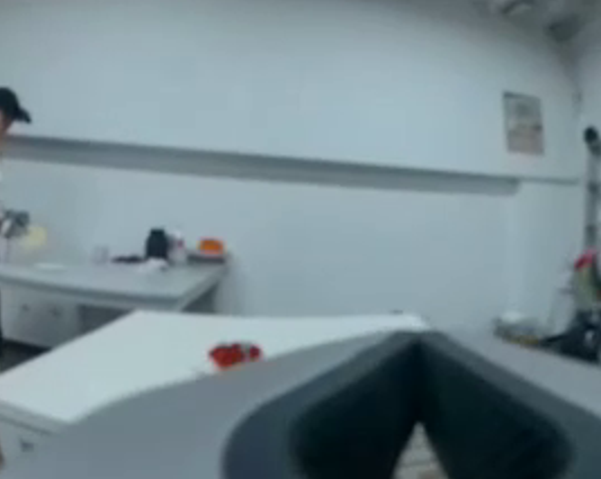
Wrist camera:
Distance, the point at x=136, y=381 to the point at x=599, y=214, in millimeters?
3182 millimeters.

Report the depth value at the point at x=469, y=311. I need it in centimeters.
244.4 centimeters.

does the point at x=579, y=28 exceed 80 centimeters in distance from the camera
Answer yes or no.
Yes.

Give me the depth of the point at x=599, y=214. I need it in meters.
2.140 meters.

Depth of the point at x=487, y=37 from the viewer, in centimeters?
223.1 centimeters.

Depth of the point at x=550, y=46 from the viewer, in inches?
88.8 inches.

